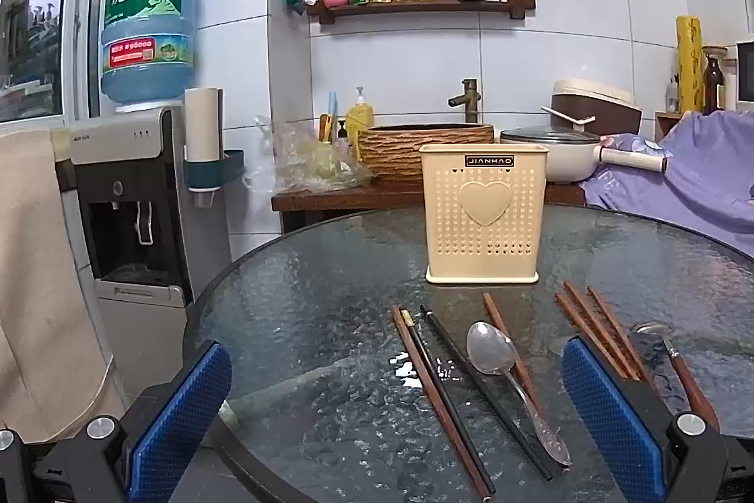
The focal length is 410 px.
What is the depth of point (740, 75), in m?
0.901
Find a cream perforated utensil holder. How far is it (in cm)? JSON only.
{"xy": [483, 192], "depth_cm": 44.6}
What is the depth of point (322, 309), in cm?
43.2
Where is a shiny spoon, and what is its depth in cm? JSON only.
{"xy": [490, 347], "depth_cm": 31.6}
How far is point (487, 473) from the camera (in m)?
0.210
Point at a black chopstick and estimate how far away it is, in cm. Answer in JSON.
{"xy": [527, 447], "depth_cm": 22.3}
